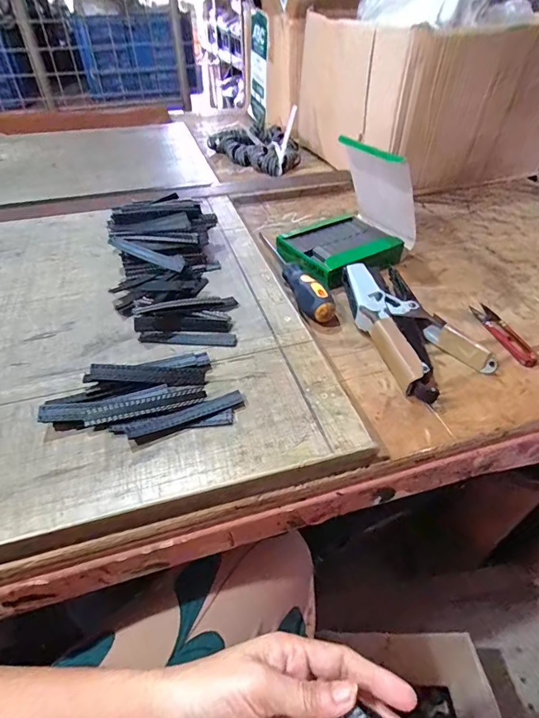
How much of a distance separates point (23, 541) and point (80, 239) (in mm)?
422

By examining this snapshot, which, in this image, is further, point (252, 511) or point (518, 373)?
point (518, 373)

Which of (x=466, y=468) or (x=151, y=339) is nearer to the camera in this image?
(x=466, y=468)

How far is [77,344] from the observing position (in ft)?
1.293

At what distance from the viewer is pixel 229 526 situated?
1.001 feet

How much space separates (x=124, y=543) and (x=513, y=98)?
0.802 m

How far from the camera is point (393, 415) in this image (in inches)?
13.97

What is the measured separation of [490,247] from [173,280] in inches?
17.29

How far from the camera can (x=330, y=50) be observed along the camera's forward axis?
2.230 ft

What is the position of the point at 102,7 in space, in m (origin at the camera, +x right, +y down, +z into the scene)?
(-0.565, -1.194, 1.395)

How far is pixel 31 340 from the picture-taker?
401 millimetres

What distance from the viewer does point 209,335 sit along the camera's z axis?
1.302ft

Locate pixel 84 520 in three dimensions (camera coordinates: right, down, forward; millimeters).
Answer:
(-118, 103, 263)

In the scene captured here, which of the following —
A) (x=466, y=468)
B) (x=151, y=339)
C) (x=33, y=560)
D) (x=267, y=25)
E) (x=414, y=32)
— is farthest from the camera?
(x=267, y=25)

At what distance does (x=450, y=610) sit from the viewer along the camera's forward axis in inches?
34.47

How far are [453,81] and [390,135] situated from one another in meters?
0.105

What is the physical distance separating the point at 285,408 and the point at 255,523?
9.0cm

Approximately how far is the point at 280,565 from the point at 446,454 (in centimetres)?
19.3

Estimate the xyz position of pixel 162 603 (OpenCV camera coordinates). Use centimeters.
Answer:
(-9.5, 21.7, 36.4)

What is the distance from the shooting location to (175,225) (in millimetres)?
482

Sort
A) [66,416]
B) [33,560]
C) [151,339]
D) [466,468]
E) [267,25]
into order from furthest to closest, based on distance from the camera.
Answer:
[267,25], [151,339], [466,468], [66,416], [33,560]

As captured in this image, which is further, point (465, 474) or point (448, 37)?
point (448, 37)

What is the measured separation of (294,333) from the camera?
40.2 centimetres
